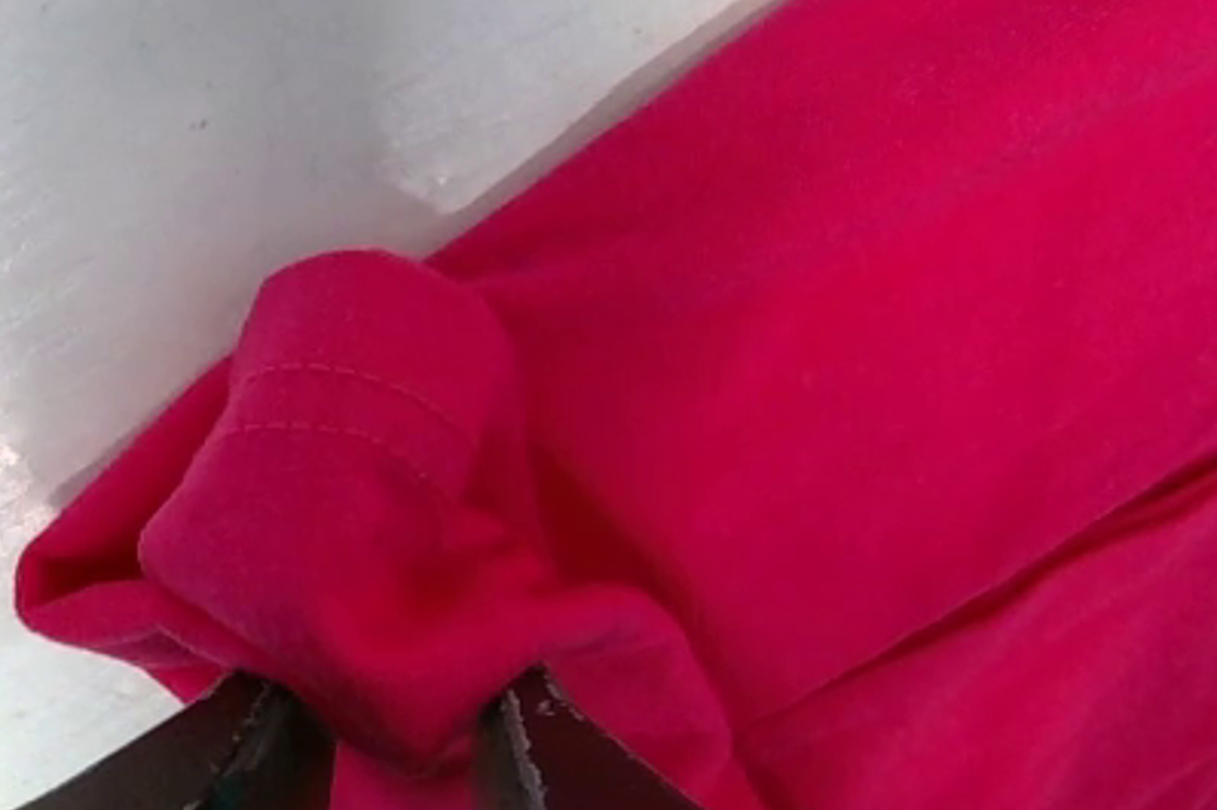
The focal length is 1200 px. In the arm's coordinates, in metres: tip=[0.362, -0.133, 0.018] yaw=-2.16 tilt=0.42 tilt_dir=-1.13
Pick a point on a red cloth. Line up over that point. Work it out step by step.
Red cloth: at (924, 429)
Spot straight below the gripper: (400, 632)
Error right in the image ≈ 0.073 m
Error up in the image ≈ 0.017 m
Image right, in the arm's axes = (cos(yaw), sin(yaw)) = (cos(-2.16), sin(-2.16)) = (-0.556, -0.831)
Image up, in the arm's axes = (-sin(yaw), cos(yaw)) = (0.831, -0.556)
Move = error right × image right + error up × image up = 0.073 × (-0.556, -0.831) + 0.017 × (0.831, -0.556) = (-0.026, -0.070) m
New position = tip + move = (0.362, -0.133) + (-0.026, -0.070) = (0.336, -0.203) m
Distance to move = √((-0.026)² + (-0.070)²) = 0.075 m
Already lined up (within 0.02 m)? 0.075 ≥ 0.02, so no
